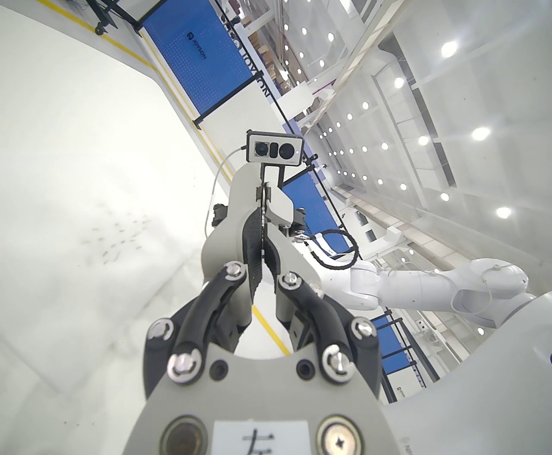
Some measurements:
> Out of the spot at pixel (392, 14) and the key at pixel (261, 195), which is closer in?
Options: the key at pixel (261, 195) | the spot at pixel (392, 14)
the key at pixel (261, 195)
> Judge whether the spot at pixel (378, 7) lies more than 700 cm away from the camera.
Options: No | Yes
No
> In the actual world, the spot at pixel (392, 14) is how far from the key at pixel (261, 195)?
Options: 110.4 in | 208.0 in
208.0 in
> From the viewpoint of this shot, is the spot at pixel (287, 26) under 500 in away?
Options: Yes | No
Yes
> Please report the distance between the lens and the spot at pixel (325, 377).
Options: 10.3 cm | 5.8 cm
5.8 cm
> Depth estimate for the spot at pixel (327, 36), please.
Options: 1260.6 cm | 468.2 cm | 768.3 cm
468.2 cm
